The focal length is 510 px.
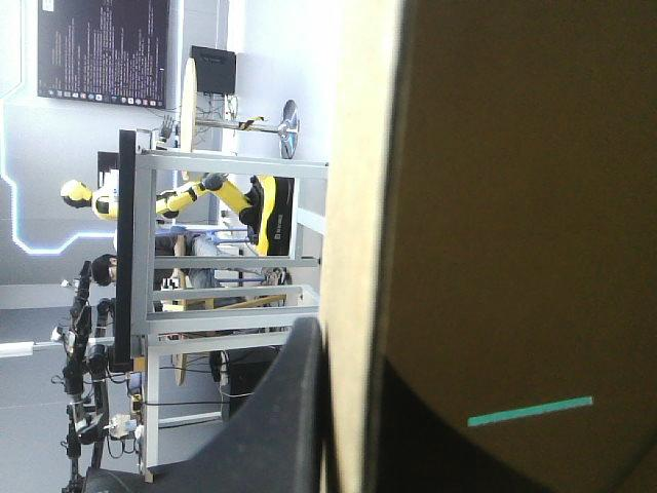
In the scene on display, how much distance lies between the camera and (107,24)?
4557 mm

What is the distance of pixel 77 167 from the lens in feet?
15.163

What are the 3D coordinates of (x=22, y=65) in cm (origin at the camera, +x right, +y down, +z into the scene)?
(-256.8, -132.8, 436.0)

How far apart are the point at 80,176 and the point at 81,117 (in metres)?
0.524

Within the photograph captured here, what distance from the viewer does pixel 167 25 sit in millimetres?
4755

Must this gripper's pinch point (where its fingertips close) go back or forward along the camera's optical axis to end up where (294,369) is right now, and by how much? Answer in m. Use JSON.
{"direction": "back", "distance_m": 0.029}

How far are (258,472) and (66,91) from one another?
5136mm

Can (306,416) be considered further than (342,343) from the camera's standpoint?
No

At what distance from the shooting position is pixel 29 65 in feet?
14.378

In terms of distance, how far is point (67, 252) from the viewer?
183.78 inches

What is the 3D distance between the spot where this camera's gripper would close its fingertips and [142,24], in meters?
5.174

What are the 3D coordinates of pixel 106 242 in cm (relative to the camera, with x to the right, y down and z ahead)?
(-204.8, 20.3, 479.9)

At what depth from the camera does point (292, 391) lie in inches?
3.30

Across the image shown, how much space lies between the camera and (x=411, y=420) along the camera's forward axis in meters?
0.074

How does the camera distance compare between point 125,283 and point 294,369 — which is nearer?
point 294,369

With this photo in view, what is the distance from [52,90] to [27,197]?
3.161ft

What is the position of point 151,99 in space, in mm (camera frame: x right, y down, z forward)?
(-1619, -1146, 4782)

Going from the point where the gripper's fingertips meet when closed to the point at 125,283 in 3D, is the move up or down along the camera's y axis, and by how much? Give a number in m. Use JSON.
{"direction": "down", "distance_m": 0.151}

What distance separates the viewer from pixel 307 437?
0.071 metres

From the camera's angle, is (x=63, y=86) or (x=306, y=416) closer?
(x=306, y=416)

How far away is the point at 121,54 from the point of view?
15.225ft

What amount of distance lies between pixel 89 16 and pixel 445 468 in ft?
17.147

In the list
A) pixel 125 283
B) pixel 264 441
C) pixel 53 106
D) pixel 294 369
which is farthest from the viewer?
pixel 53 106

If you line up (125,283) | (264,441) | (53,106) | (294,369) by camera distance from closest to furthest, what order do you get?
(264,441) < (294,369) < (125,283) < (53,106)

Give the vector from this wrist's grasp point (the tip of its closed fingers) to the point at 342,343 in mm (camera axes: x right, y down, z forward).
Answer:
(2, -8, -22)

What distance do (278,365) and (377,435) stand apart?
0.090 feet
